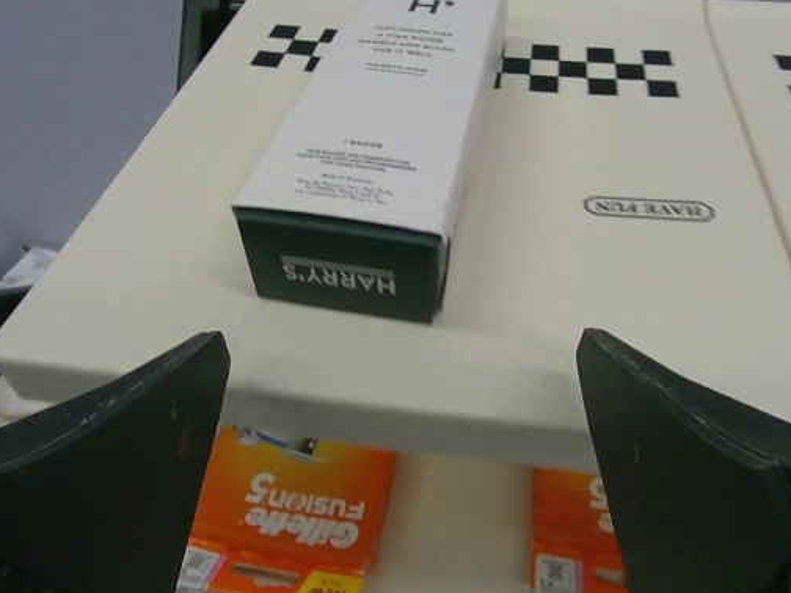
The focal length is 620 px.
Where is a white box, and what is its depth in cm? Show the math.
Pixel: (374, 121)
Edge pixels: (292, 111), (469, 154)
Span in the image = sqrt((469 - 292)^2 + (154 - 111)^2) = 182 px
Physical span ≈ 5.6 cm
Distance from the camera = focal length * physical span / span in the image = 620 * 5.6 / 182 = 19.1 cm
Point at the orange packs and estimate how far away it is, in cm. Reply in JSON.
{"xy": [287, 521], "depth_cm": 31.3}
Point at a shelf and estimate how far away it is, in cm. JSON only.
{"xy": [625, 309], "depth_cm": 17.7}
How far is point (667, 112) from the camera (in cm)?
24.4
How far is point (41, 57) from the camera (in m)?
0.565
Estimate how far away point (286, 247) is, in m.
0.163
